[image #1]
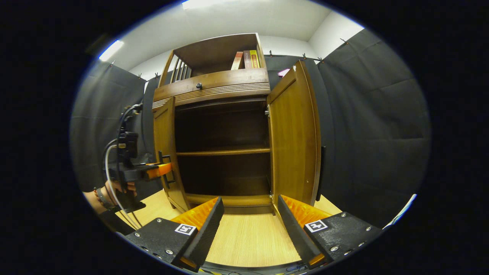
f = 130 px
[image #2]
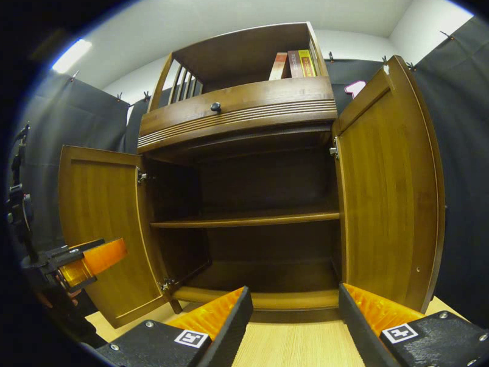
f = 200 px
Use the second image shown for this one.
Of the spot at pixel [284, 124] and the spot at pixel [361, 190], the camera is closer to the spot at pixel [361, 190].
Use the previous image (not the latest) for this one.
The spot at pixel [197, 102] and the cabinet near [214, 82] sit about 12.6cm from each other.
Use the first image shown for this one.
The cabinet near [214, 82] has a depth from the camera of 48.1cm.
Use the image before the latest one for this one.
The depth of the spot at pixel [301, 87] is 19.0cm.
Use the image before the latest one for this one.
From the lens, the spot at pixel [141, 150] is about 100.6cm away.
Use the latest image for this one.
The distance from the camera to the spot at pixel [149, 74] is 150.2cm.
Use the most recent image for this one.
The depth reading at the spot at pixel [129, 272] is 44.0cm.
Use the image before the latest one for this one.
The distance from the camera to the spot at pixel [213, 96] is 48.0cm.
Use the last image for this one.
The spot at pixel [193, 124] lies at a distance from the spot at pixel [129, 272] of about 51.0cm.
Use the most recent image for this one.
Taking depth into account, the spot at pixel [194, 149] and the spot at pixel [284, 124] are 27.6cm apart.
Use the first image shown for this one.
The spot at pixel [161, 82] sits 53.4cm from the camera.
